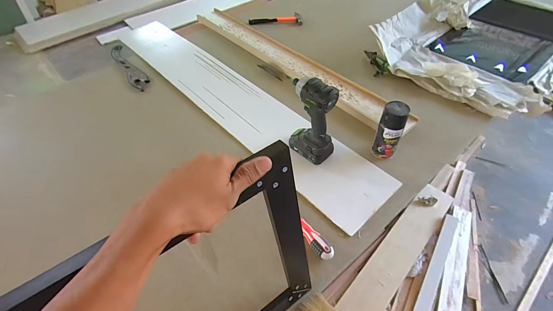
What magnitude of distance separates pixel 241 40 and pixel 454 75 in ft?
2.688

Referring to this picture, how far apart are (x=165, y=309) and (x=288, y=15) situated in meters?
1.255

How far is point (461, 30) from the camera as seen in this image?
4.006ft

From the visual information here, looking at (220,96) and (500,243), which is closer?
(220,96)

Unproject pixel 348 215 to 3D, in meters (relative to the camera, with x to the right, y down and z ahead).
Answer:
(0.176, 0.147, 0.700)

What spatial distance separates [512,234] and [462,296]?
466 mm

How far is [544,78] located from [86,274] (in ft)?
4.741

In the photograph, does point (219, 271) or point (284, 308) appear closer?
point (284, 308)

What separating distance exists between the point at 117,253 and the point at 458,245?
1537 mm

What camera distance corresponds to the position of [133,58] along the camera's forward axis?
1.162 meters

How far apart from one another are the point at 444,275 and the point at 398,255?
7.78 inches

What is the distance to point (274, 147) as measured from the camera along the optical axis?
35.8 centimetres

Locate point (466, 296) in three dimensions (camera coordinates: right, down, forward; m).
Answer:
(0.830, 0.617, 1.249)

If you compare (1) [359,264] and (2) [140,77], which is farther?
(1) [359,264]

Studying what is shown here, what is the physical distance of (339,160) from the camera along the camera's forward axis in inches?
31.32

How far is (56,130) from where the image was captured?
820 millimetres

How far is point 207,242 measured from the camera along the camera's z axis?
2.149 feet

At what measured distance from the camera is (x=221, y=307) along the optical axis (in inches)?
23.24

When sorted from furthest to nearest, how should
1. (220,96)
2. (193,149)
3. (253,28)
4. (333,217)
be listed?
1. (253,28)
2. (220,96)
3. (193,149)
4. (333,217)

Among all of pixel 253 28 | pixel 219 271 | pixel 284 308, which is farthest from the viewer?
pixel 253 28

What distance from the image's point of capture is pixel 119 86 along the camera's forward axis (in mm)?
1017

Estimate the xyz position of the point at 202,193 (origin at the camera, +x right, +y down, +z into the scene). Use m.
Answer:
(-0.072, 0.037, 0.276)

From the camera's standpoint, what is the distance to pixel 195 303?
0.597m
